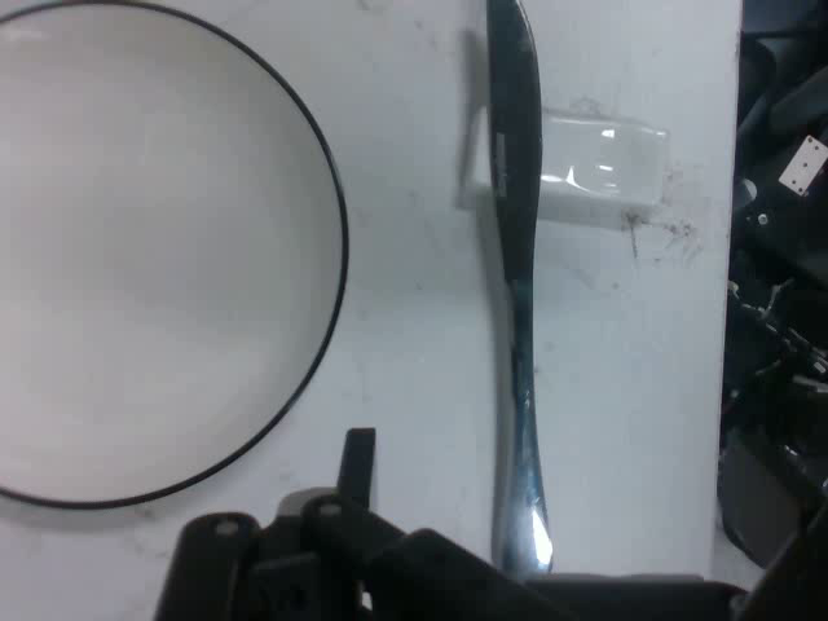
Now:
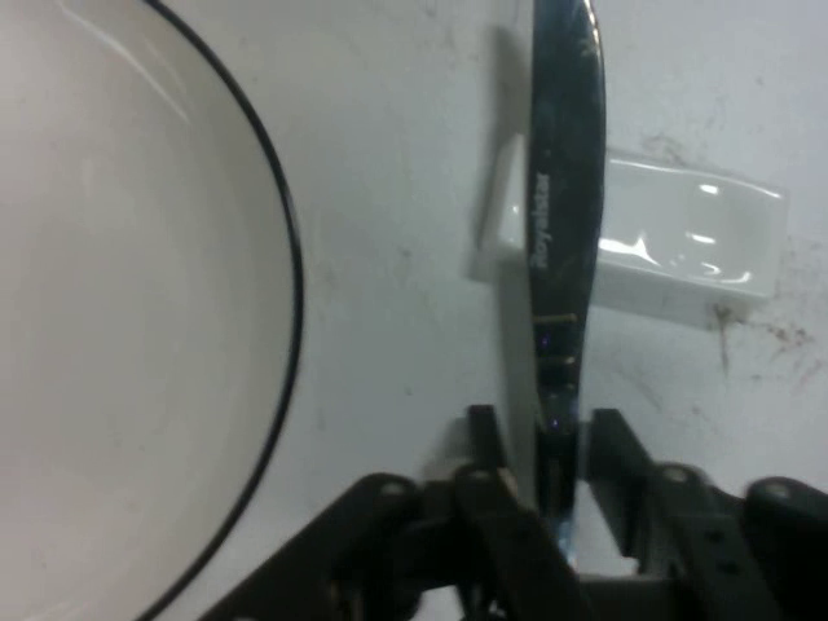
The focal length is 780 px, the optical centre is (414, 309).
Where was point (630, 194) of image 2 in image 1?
[560, 142]
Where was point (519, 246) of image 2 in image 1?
[488, 183]
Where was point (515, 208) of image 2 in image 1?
[484, 158]
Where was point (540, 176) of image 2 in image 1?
[498, 134]
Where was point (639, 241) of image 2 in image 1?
[570, 173]
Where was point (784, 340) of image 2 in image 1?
[676, 233]
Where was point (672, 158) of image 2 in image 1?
[593, 113]
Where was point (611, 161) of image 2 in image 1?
[548, 119]
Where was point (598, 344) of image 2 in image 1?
[548, 246]
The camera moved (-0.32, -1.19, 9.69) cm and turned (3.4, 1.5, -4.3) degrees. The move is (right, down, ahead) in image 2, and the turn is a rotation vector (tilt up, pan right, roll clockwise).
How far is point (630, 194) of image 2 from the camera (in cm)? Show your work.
Match in image 1: (560, 142)
Lens distortion: small
Corrected for the turn = (560, 142) rotated by (-3.4, -1.5, 4.3) degrees = (548, 201)
Shift in x = 548 - 630 = -82 px
Pixels from centre = 548 - 414 = 134 px
Depth = (focal length * move right - pixels from centre * move ahead) / shift = (780 * (-0.32) - 134 * 9.69) / (-82) = (-249.6 - 1298.46) / (-82) = -1548.06 / (-82) = 18.9 cm
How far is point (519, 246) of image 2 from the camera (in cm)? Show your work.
Match in image 1: (488, 183)
Lens distortion: small
Corrected for the turn = (488, 183) rotated by (-3.4, -1.5, 4.3) degrees = (474, 235)
Shift in x = 474 - 519 = -45 px
Pixels from centre = 474 - 414 = 60 px
Depth = (focal length * move right - pixels from centre * move ahead) / shift = (780 * (-0.32) - 60 * 9.69) / (-45) = (-249.6 - 581.4) / (-45) = -831 / (-45) = 18.5 cm
